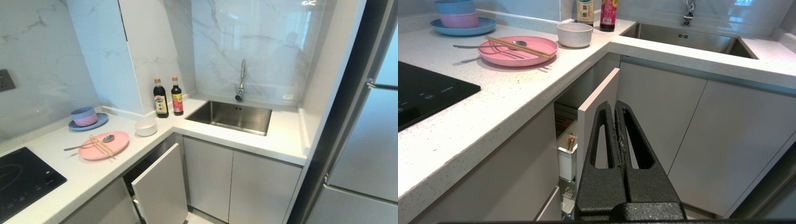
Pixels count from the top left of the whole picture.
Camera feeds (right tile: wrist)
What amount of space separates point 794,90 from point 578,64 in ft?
2.212

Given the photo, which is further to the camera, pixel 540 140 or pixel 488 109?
pixel 540 140

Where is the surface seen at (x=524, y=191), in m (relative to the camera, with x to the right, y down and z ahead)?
(-0.176, 0.191, 0.501)

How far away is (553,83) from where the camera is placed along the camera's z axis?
1.434 ft

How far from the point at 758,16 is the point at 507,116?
1.275 meters

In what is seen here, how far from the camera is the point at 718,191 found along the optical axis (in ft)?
3.066

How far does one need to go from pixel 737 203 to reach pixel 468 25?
1.297 metres

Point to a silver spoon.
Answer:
(469,46)

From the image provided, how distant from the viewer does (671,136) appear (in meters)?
0.883

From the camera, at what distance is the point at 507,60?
44.9 cm

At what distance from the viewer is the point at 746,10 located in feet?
3.334

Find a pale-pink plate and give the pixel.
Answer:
(522, 58)

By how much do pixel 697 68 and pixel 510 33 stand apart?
2.154ft

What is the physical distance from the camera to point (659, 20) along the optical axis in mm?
1184

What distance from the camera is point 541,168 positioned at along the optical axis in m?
0.560

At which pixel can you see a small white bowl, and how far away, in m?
(574, 34), 0.604 m

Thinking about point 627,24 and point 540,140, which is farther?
point 627,24

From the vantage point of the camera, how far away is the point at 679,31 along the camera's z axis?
1085 millimetres

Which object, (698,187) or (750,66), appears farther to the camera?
(698,187)

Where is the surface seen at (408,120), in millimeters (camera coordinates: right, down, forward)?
(-267, 10, 291)

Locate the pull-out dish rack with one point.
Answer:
(597,102)
